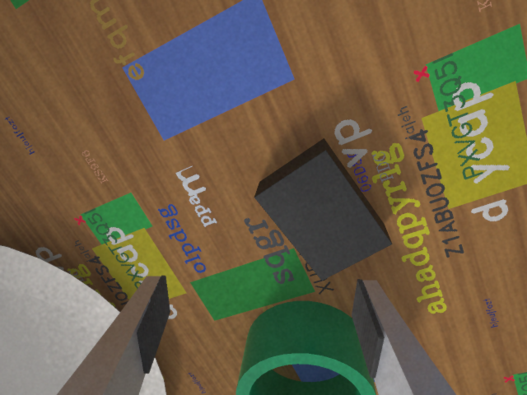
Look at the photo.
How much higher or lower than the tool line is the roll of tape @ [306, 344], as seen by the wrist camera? down by 8.9 cm
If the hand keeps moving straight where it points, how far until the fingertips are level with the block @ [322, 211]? 7.5 cm
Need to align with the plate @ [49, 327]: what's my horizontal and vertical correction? left by 18.0 cm and down by 13.5 cm
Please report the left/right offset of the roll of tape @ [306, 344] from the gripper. right by 2.8 cm
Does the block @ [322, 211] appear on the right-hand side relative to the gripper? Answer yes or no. yes
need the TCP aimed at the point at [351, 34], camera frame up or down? up
